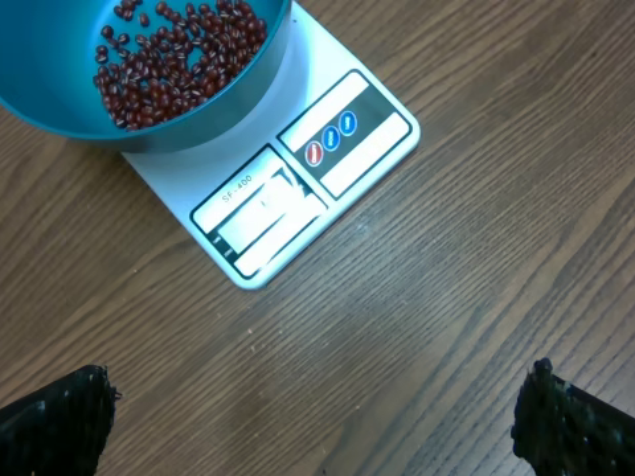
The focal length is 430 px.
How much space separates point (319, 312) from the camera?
26.8 cm

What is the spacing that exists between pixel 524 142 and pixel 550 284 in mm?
93

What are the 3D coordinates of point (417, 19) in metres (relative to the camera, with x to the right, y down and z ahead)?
(0.070, -0.153, 0.299)

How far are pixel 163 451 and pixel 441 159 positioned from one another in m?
0.253

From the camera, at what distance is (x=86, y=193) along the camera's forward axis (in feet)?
0.977

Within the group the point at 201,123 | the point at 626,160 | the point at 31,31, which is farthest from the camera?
the point at 626,160

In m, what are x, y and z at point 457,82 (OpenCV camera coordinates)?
(0.094, -0.105, 0.287)

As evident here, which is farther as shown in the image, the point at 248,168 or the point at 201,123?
the point at 248,168

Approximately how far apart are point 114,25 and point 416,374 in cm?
28.7

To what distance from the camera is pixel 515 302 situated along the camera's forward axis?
258mm

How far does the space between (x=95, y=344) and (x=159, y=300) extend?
5.0 cm

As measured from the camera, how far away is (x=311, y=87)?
0.272 m

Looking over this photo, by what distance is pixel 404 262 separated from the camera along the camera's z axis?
26.9 centimetres

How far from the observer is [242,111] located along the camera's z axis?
0.228m

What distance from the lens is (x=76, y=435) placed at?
82 millimetres

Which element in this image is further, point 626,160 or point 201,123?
point 626,160

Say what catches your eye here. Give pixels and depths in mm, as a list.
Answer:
- blue bowl [16, 91]: 211 mm
- scale [334, 146]: 268 mm

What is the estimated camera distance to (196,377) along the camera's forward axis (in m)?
0.268
